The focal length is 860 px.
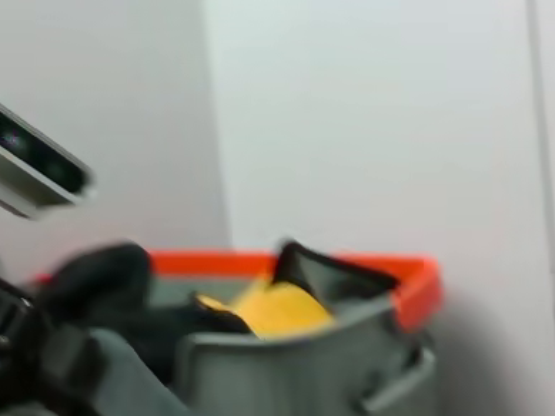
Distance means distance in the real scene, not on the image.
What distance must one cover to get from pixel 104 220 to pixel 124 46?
17.9 centimetres

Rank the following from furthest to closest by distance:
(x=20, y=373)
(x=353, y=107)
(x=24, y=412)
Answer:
(x=353, y=107) → (x=24, y=412) → (x=20, y=373)

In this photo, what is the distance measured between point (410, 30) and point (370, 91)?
70 millimetres

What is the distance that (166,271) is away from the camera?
0.848m

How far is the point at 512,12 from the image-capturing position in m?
0.656

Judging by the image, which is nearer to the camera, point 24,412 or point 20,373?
point 20,373

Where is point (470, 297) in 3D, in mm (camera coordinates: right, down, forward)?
(159, 74, 736)

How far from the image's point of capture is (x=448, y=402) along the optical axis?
77.5 cm

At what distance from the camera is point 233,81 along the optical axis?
904 millimetres

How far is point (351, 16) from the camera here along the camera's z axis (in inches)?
30.38

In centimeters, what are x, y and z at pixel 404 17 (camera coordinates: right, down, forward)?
(10.7, -16.1, 72.9)

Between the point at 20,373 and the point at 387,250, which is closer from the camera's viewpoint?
the point at 20,373

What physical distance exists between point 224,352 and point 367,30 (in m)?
0.359

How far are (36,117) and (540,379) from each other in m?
0.503

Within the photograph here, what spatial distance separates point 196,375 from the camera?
53.5 cm

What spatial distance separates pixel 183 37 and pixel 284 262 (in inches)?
11.60

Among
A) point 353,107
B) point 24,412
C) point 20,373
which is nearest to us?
point 20,373

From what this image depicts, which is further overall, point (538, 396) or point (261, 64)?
point (261, 64)

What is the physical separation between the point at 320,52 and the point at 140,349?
0.364m

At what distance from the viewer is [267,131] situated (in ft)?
2.892

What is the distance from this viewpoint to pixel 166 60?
899 millimetres

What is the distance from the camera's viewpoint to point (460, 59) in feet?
2.290

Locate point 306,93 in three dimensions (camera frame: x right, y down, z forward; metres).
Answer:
(0.028, -0.111, 0.833)
